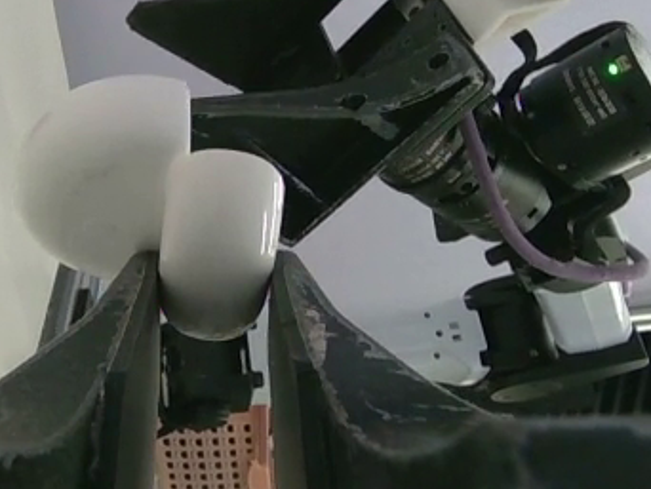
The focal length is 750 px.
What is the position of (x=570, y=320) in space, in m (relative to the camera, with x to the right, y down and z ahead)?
(0.174, 0.053, 0.571)

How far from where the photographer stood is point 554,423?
0.037 m

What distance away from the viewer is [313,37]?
347 mm

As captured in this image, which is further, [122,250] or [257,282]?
[122,250]

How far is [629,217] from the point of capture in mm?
1000

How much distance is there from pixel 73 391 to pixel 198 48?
283mm

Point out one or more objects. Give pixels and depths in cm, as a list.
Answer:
- case (223, 229): 12.5 cm

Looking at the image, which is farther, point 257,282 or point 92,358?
point 257,282

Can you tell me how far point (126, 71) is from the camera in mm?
778

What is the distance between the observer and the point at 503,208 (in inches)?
13.41

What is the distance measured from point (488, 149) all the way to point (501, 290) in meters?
0.294

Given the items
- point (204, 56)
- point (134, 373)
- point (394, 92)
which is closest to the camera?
point (134, 373)

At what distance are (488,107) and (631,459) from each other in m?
0.318

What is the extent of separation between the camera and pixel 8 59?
1.640 ft

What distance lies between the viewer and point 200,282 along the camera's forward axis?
0.127m

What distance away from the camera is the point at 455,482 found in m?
0.036

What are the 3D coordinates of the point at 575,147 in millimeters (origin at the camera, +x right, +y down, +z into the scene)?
(107, -43, 333)
